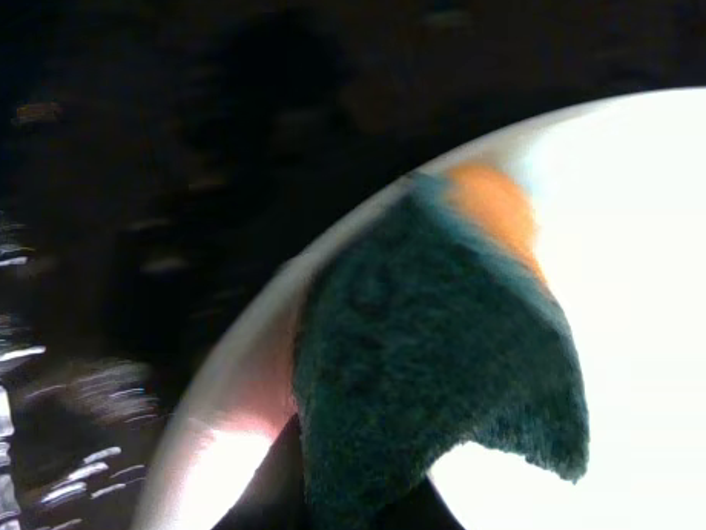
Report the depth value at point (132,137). approximately 8.3 cm
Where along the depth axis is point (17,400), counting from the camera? approximately 9.3 cm
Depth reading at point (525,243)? approximately 9.7 cm
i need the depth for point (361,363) approximately 7.6 cm
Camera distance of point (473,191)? approximately 9.3 cm
